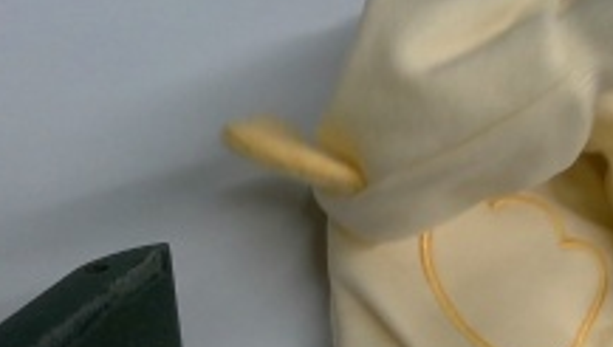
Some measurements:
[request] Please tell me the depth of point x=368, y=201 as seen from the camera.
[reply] Roughly 0.137 meters.
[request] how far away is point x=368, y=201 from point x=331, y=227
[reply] Around 0.024 meters, point to point.
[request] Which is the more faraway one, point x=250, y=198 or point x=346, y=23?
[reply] Point x=346, y=23 is the more distant one.
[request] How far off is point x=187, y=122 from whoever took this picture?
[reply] I'd estimate 0.173 meters.
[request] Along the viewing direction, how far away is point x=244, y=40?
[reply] Looks like 0.200 meters.
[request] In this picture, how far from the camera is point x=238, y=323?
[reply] That's 0.143 meters.
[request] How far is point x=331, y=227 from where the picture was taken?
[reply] Around 0.159 meters.
